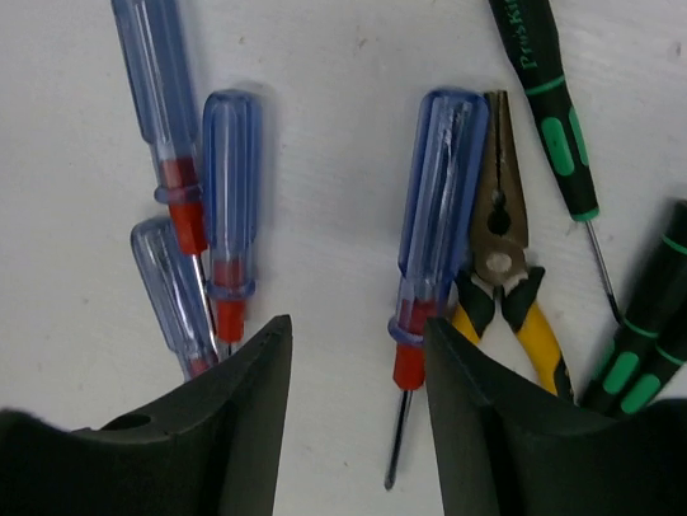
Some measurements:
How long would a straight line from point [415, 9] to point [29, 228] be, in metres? 0.192 metres
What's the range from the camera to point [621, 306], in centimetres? 18.9 centimetres
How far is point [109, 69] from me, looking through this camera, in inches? 7.5 inches
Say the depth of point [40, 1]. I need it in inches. 7.3 inches
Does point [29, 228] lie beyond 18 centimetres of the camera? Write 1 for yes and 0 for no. 1
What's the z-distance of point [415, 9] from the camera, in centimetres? 16.2 centimetres
